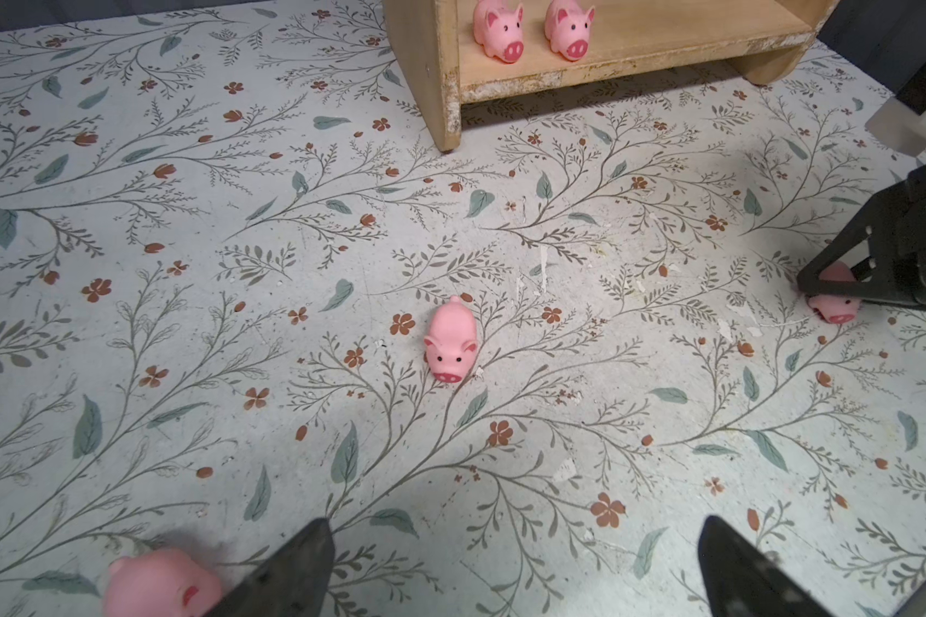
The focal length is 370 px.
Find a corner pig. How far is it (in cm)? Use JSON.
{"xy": [498, 23], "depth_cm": 27.1}
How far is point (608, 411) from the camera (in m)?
0.239
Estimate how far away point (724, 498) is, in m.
0.221
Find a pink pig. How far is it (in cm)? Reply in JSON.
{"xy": [162, 591], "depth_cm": 15.7}
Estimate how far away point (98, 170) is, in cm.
28.5
